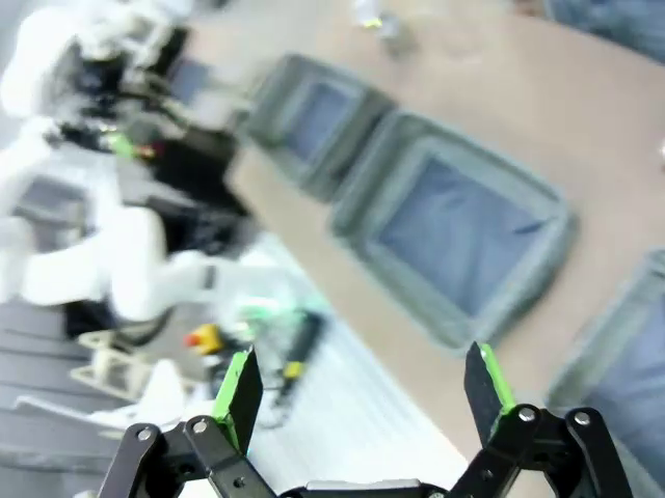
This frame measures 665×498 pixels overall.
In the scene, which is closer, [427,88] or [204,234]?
[427,88]

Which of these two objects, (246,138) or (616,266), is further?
(246,138)

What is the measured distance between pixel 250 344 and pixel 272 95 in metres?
0.598

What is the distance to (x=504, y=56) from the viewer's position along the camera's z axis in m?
0.491

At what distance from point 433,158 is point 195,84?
157.9 cm

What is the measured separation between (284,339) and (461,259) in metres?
0.516

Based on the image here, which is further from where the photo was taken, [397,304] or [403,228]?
[403,228]

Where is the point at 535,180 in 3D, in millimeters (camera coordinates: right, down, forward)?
(225, -88, 370)

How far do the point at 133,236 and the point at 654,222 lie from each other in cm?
85.7

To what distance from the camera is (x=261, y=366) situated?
2.970 ft

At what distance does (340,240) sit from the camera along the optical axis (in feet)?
1.799

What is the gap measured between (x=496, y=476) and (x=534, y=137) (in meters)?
0.489

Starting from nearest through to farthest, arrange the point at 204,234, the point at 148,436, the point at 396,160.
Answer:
1. the point at 148,436
2. the point at 396,160
3. the point at 204,234

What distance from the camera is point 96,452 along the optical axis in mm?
2560

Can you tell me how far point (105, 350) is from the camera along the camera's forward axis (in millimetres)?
2115

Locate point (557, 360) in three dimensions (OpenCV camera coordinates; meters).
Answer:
(0.260, 0.115, 0.372)

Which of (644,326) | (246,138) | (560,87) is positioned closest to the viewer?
(644,326)

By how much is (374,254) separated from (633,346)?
0.383 metres

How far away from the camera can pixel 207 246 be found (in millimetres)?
2725

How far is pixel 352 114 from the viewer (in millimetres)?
568

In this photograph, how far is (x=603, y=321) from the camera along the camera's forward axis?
0.290m

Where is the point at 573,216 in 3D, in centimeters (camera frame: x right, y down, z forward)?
(29.2, -5.3, 39.2)

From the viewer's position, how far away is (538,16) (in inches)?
18.80
